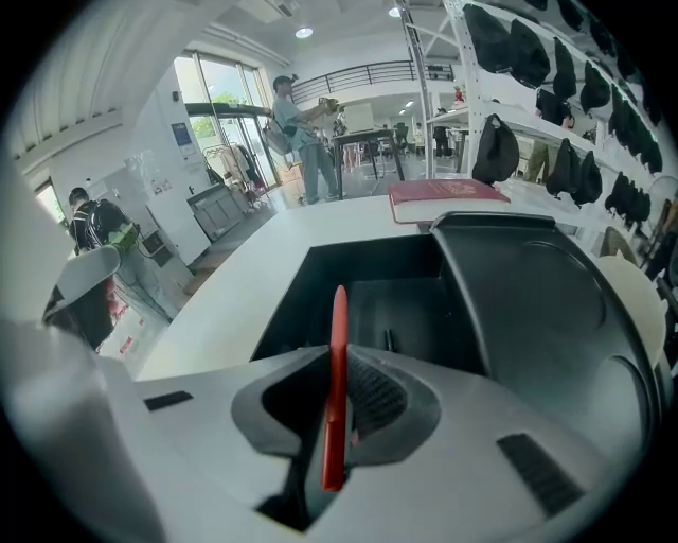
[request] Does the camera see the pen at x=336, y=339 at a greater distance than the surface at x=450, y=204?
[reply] nope
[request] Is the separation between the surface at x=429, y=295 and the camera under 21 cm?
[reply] yep
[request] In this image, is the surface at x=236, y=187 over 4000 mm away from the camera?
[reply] nope
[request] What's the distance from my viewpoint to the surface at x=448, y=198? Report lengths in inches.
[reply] I'd estimate 8.7 in.
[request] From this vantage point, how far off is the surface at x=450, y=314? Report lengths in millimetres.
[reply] Approximately 124 mm.
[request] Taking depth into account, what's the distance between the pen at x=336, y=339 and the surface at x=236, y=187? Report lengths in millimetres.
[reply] I get 3364 mm.
